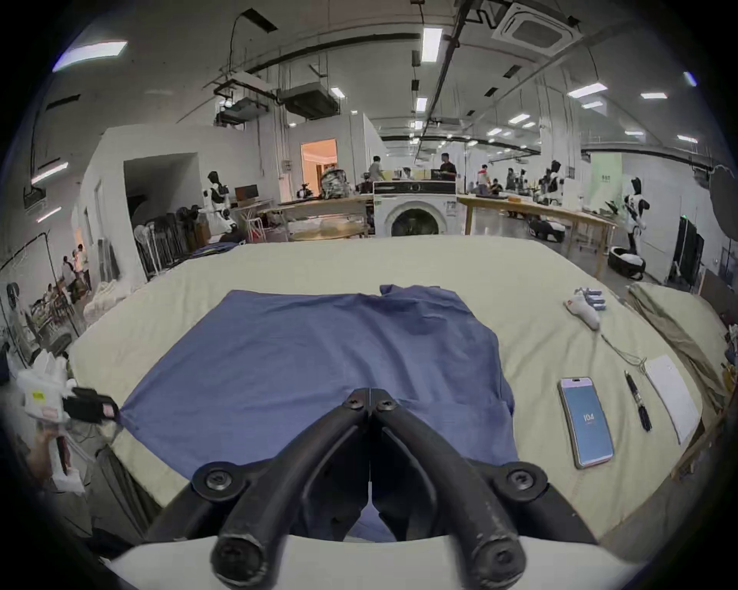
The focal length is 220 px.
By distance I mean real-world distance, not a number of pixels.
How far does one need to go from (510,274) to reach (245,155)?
22.184 ft

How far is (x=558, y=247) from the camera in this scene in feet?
9.290

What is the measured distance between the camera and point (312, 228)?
2.159 m

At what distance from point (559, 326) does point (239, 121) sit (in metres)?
7.356

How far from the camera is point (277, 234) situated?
14.305 feet

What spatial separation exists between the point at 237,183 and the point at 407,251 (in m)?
5.933

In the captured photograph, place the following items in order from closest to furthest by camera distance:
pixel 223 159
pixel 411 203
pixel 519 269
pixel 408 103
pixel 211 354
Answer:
1. pixel 211 354
2. pixel 519 269
3. pixel 411 203
4. pixel 223 159
5. pixel 408 103

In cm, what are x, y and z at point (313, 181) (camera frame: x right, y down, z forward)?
(-173.1, -353.7, 604.6)

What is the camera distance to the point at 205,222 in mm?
3907

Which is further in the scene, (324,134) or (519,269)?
(324,134)

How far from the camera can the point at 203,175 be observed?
3.568 m

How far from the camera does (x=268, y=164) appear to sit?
5069 mm

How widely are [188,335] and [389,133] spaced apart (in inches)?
362.96

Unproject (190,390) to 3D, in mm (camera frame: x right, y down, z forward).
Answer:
(-312, 167, 273)

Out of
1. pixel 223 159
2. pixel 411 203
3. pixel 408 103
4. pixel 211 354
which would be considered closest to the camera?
pixel 211 354

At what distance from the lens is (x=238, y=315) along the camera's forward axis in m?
0.471

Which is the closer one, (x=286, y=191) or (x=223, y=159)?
(x=223, y=159)

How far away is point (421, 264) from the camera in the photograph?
2.287 feet

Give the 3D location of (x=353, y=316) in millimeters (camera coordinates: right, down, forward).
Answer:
(-33, 44, 452)

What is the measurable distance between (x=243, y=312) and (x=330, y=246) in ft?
1.888

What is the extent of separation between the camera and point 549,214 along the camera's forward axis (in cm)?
123.9

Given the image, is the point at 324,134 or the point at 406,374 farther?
the point at 324,134

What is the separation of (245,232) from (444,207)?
3.887m
